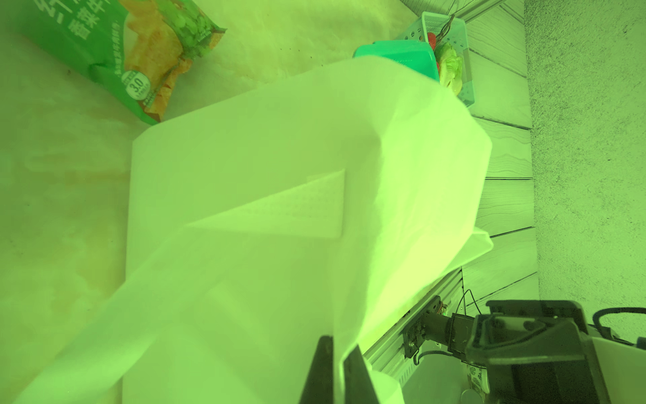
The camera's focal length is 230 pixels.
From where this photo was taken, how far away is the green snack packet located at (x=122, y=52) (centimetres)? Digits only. 17.9
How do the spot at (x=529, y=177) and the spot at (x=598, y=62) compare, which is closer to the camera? spot at (x=598, y=62)
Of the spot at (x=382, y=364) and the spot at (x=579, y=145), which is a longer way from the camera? spot at (x=579, y=145)
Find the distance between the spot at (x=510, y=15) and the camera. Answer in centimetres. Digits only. 59.0
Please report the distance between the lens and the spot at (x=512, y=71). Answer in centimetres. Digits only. 61.7
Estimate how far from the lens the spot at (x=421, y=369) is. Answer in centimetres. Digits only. 57.4
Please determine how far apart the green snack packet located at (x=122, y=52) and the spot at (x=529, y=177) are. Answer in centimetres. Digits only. 90.1
